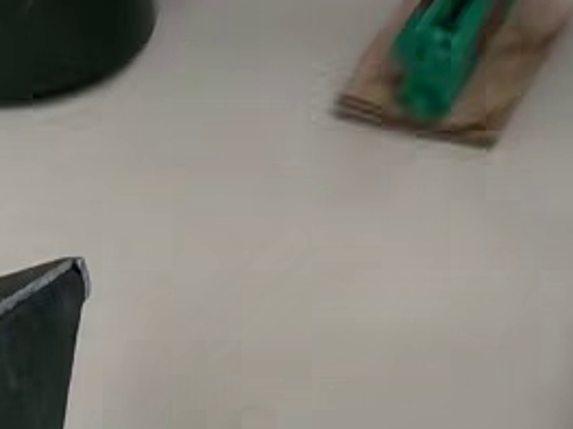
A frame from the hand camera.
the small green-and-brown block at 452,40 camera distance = 140 mm
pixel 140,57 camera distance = 159 mm
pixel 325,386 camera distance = 107 mm
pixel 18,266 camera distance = 121 mm
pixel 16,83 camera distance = 147 mm
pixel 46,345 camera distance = 87 mm
